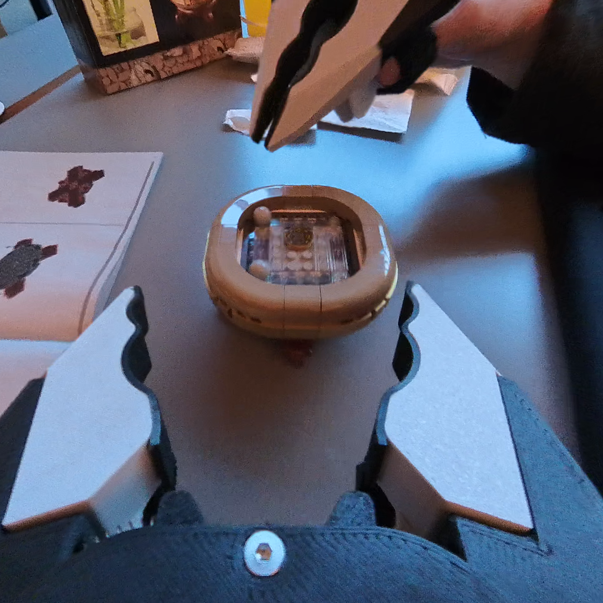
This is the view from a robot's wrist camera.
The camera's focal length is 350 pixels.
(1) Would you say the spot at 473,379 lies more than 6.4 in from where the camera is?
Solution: No.
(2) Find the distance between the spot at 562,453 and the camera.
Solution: Roughly 2.8 in.
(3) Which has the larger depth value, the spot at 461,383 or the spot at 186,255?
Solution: The spot at 186,255.
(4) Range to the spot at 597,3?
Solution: Roughly 8.9 in.
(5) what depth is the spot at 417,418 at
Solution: Roughly 3.0 in.
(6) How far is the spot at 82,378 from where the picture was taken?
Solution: Roughly 3.2 in.
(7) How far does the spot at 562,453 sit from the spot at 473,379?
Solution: Roughly 0.9 in.
